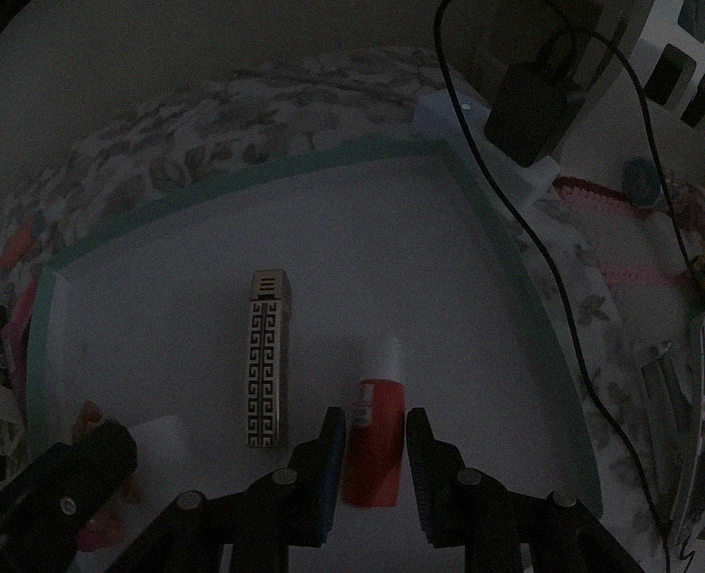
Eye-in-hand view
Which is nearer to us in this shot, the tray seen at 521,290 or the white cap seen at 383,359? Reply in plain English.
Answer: The white cap is nearer the lens.
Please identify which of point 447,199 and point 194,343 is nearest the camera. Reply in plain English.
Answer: Point 194,343.
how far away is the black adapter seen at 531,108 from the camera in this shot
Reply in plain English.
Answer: Maybe 0.147 m.
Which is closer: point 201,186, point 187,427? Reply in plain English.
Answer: Point 187,427 is the nearer one.
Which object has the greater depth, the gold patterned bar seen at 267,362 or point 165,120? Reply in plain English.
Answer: Point 165,120, it's more distant.
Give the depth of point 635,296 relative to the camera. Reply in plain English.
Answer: Approximately 0.184 m.
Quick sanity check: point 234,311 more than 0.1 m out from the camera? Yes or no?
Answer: Yes.
